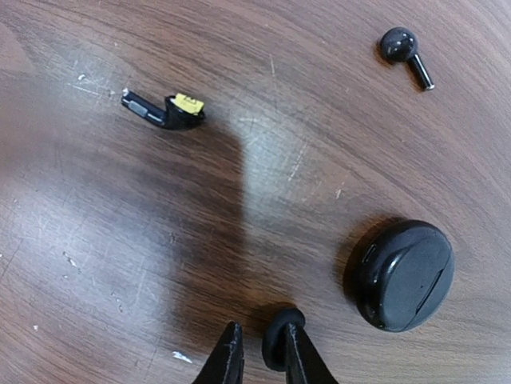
What distance is the tiny earbud near (398,43) from the camera at?
~0.093 m.
left/right + up/down from the tool axis to the tiny earbud near (398,43)
0.057 m right and 0.107 m up.
